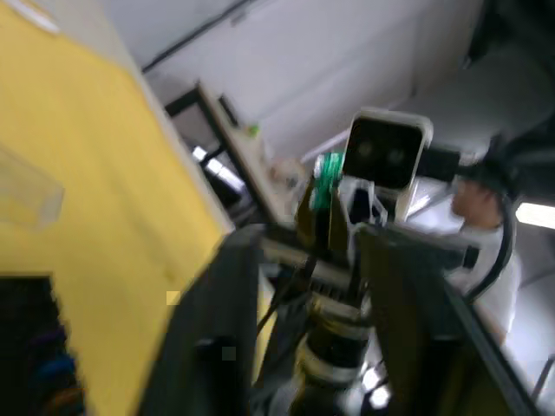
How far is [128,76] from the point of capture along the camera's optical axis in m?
0.614

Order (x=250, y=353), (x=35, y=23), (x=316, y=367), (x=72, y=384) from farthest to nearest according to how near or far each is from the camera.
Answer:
(x=35, y=23) > (x=316, y=367) > (x=72, y=384) > (x=250, y=353)

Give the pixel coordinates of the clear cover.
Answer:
[26, 197]

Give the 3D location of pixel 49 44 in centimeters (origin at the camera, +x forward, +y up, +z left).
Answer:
(40.5, 19.8, 27.4)

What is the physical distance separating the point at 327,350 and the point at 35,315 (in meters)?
0.186

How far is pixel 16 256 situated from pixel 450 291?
0.238 metres

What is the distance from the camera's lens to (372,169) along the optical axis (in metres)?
0.211

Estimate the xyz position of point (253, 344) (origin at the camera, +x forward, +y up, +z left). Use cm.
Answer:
(6.7, -2.6, 0.5)

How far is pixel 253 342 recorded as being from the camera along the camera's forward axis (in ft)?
0.219

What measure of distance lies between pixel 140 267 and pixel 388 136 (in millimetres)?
248

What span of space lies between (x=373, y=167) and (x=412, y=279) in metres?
0.149

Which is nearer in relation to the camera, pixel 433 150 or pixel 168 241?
pixel 433 150

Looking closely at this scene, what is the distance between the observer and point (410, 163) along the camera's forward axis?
0.679 feet

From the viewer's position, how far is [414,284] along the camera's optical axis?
0.229ft

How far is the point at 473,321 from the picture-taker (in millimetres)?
62

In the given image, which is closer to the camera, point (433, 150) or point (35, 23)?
point (433, 150)

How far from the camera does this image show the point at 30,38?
1.219 ft

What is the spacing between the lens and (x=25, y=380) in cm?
15.6
